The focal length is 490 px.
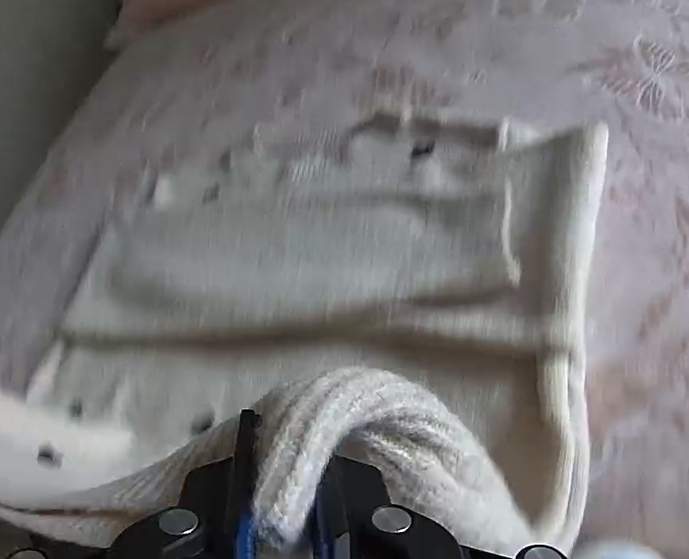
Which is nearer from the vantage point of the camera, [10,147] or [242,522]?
[242,522]

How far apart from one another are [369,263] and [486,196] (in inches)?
4.26

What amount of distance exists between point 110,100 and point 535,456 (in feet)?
3.262

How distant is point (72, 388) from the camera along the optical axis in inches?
17.17

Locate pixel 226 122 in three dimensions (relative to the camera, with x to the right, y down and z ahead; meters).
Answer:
(-0.155, -0.213, 0.627)

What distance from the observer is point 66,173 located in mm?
775

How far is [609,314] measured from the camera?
0.293m

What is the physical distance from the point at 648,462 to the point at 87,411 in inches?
18.11

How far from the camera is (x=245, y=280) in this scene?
0.417 m

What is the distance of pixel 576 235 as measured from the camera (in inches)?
12.63

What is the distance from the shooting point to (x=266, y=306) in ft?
1.273

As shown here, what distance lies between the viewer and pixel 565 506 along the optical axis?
0.228 m

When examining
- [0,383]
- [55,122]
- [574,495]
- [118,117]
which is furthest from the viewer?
[55,122]

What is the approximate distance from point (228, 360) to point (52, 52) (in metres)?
1.702

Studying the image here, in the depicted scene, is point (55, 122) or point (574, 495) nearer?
point (574, 495)

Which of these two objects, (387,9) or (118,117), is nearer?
(387,9)

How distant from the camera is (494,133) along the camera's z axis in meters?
0.413

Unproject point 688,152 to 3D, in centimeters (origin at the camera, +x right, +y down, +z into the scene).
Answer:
(29.5, -11.0, 33.4)

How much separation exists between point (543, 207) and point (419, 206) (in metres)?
0.100

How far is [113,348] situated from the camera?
0.445 meters

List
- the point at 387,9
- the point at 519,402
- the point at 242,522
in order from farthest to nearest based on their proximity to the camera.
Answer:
1. the point at 387,9
2. the point at 519,402
3. the point at 242,522

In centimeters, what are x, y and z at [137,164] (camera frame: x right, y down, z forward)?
(-29.9, -17.2, 66.4)

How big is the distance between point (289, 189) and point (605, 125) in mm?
305
